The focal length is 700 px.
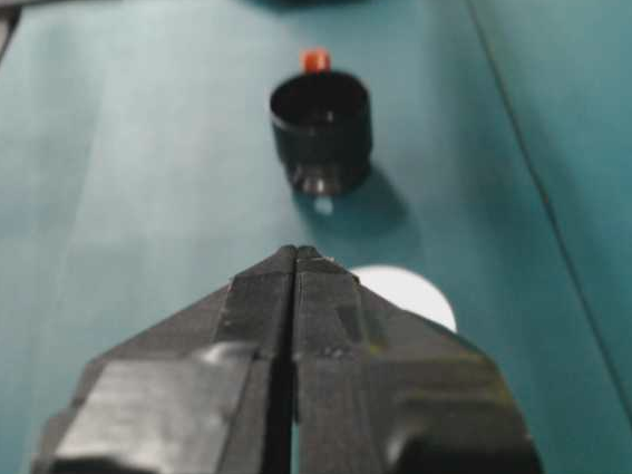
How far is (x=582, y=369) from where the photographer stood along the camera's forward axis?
1.278 ft

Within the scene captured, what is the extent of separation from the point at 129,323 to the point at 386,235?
180 mm

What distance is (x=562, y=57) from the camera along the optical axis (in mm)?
604

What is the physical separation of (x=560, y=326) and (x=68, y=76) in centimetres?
50.5

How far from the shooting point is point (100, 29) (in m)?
0.727

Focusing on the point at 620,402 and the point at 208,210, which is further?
the point at 208,210

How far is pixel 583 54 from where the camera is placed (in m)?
0.604

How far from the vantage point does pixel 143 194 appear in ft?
1.765

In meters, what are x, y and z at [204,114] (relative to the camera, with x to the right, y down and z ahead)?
(-0.095, -0.105, 0.604)

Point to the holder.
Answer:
[321, 128]

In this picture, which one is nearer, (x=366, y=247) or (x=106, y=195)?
(x=366, y=247)

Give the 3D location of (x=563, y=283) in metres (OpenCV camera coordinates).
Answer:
(0.156, 0.029, 0.434)

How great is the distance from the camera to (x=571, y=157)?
1.692 feet

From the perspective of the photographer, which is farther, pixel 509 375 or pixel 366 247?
pixel 366 247

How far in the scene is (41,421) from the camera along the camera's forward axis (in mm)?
406

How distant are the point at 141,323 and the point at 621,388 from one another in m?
0.292

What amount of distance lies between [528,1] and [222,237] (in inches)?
15.54

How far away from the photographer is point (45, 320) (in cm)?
46.0
